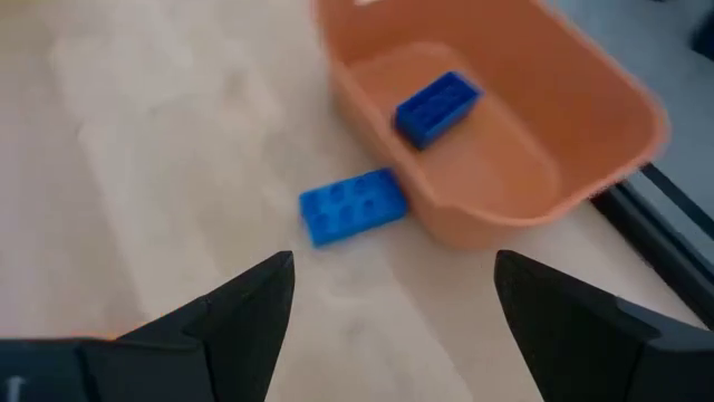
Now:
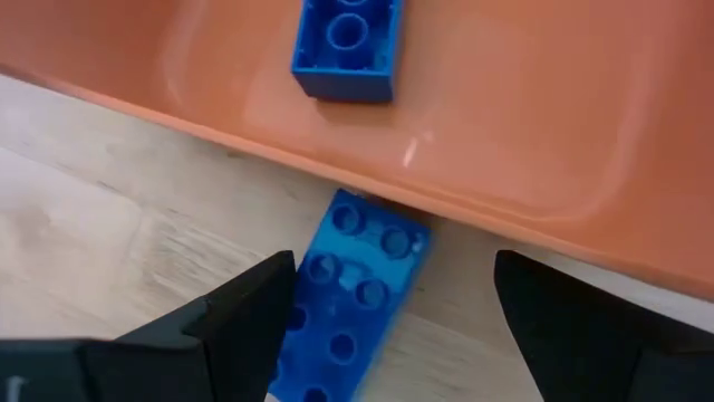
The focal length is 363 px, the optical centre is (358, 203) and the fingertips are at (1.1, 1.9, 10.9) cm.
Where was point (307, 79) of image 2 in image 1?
[397, 116]
